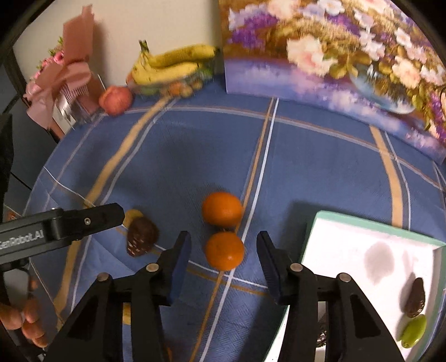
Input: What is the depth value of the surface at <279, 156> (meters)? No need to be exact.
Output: 0.20 m
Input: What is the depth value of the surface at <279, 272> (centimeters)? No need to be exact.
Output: 7 cm
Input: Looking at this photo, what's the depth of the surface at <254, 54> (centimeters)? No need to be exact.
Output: 22 cm
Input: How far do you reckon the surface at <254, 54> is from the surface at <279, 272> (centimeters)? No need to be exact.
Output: 31 cm
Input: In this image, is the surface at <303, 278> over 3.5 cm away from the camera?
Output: yes
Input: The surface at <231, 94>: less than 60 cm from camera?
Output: yes
